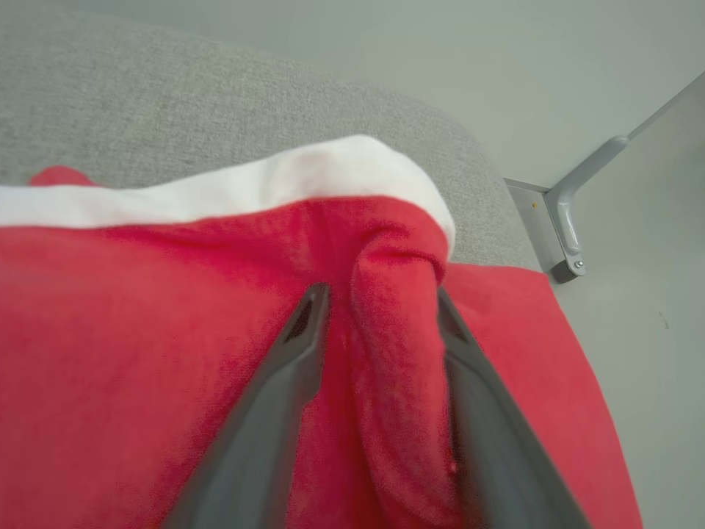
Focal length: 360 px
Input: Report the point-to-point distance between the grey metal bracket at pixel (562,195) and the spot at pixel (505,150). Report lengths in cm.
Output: 21.2 cm
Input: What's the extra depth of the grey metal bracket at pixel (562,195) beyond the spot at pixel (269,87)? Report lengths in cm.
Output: Estimated 56.9 cm.
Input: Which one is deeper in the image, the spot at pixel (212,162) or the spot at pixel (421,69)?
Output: The more distant is the spot at pixel (421,69).
